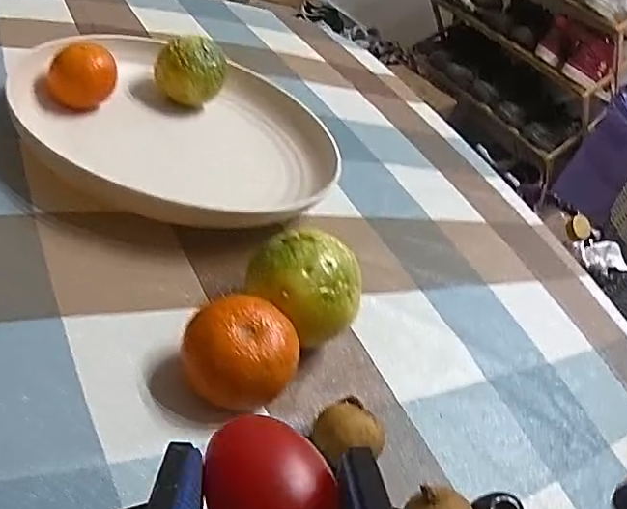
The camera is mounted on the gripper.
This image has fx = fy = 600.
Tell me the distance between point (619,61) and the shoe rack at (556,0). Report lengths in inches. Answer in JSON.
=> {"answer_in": 10.8}
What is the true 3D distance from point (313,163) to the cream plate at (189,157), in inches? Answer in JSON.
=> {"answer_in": 3.0}
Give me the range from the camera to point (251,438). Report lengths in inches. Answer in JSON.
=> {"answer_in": 4.8}
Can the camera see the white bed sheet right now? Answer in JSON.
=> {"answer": false}
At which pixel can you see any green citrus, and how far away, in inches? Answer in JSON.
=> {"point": [191, 70], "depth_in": 13.8}
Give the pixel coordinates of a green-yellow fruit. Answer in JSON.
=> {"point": [307, 283]}
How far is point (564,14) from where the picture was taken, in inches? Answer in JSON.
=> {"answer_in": 59.1}
